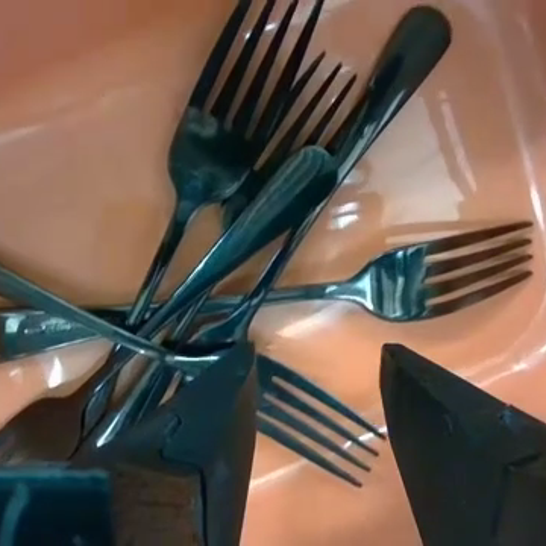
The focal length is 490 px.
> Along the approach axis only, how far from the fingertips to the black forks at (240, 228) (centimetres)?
Approximately 5.5 centimeters.
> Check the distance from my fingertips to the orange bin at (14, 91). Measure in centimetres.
11.6 centimeters away.
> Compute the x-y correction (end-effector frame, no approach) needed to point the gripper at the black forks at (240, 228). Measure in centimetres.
You'd go 2.2 centimeters left and 1.7 centimeters up.
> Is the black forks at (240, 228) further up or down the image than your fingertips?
The black forks at (240, 228) is further up in the image.
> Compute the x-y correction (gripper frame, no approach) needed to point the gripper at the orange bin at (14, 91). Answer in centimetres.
Move 8.5 centimeters left and 5.8 centimeters up.
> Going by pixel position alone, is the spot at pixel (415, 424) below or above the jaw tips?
In the picture, the spot at pixel (415, 424) is below the jaw tips.
